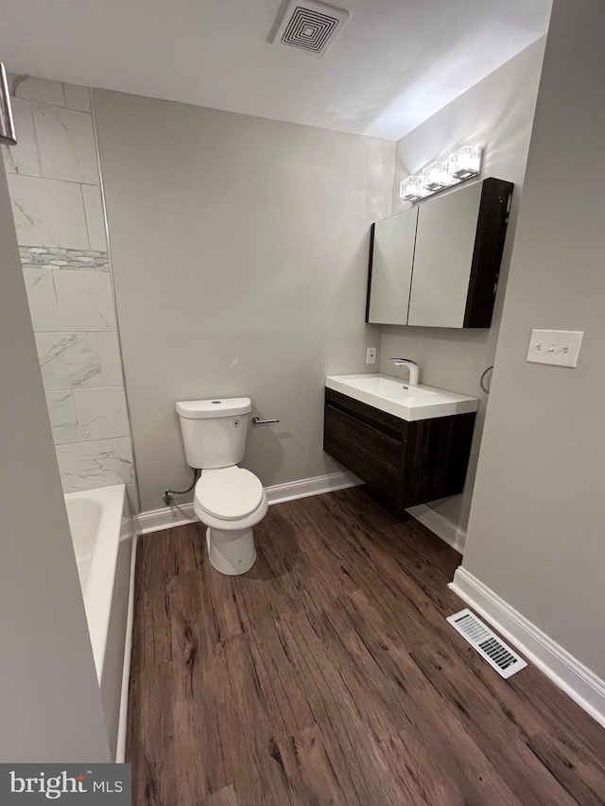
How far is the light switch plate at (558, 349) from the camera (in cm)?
117.8
